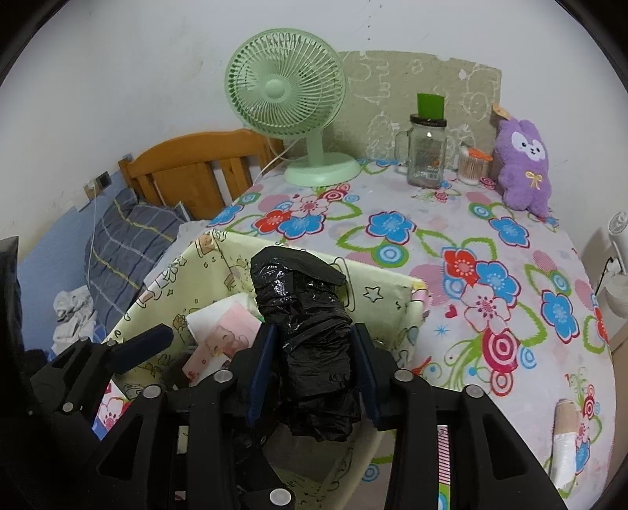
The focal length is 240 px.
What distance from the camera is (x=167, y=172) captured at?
2.645ft

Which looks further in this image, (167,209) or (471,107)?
(167,209)

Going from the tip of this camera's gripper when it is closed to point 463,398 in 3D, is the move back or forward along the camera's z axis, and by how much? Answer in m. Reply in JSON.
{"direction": "back", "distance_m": 0.069}

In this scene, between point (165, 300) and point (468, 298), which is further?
point (468, 298)

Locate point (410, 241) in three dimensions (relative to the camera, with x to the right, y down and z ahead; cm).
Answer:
(13.5, -3.7, 31.1)

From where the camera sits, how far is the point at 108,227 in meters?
0.789

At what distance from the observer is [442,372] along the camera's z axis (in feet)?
0.596

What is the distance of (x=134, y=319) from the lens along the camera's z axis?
0.155 metres

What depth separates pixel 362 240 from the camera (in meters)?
0.326

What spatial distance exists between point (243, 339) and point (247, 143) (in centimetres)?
61.3

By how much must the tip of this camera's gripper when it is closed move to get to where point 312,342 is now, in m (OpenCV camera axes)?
(-0.001, -0.002, -0.020)

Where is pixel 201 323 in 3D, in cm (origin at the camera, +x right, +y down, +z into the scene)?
(-9.2, 4.6, 18.4)

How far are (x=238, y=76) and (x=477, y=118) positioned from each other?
19.75 inches

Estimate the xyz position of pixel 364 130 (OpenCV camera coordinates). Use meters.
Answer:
(0.129, -0.336, 0.509)

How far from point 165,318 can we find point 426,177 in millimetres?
462

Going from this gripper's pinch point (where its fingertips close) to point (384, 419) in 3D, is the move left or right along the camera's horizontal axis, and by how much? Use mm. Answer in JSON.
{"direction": "right", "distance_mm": 22}

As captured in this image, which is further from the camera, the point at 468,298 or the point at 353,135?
the point at 353,135

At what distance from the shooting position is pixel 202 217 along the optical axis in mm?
909

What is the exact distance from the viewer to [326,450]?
143 millimetres

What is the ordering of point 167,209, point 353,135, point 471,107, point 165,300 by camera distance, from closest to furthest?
1. point 165,300
2. point 471,107
3. point 353,135
4. point 167,209

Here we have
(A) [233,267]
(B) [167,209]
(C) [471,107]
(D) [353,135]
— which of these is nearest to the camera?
(A) [233,267]

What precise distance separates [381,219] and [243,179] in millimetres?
521

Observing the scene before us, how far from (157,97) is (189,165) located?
12.91 inches

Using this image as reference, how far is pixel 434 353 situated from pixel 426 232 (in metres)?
0.189

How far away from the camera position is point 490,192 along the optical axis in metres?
0.391

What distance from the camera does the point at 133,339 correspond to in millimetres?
124

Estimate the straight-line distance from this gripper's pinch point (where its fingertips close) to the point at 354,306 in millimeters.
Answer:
54
